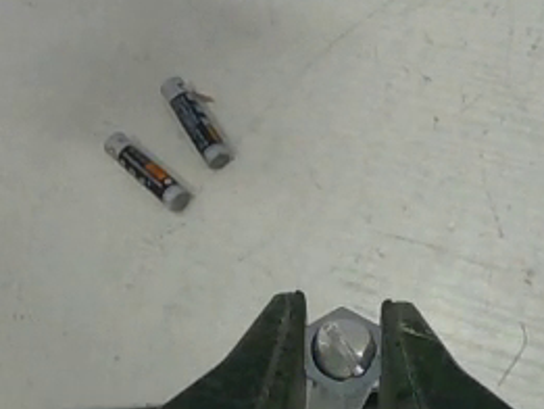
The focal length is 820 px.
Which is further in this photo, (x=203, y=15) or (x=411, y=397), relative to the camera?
(x=203, y=15)

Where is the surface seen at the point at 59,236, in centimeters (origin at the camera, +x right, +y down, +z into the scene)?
(-8.2, 1.3, 33.1)

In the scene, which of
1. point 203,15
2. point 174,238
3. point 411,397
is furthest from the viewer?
point 203,15

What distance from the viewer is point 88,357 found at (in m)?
0.306

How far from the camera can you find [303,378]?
127 millimetres

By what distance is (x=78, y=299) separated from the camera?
1.039ft

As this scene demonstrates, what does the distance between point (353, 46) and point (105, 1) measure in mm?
122

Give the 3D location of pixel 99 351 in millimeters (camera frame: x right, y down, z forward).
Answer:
(-62, 53, 305)

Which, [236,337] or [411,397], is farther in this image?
[236,337]

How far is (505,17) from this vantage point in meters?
0.282

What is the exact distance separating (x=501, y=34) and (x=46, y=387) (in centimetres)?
20.7

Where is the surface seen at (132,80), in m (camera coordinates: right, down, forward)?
(-0.056, -0.050, 0.343)

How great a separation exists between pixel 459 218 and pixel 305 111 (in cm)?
7.3

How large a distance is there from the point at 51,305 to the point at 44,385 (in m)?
0.030

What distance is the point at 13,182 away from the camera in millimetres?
350

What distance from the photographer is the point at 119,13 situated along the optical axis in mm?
358

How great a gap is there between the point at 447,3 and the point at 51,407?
20.5 cm

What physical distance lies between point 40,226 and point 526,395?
0.200 metres

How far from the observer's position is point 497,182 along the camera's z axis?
26.3 cm

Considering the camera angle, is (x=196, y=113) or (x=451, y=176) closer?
(x=451, y=176)

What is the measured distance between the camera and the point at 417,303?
0.261m

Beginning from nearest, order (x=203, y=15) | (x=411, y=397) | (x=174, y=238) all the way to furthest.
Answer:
(x=411, y=397) < (x=174, y=238) < (x=203, y=15)

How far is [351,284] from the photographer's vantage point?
10.72 inches
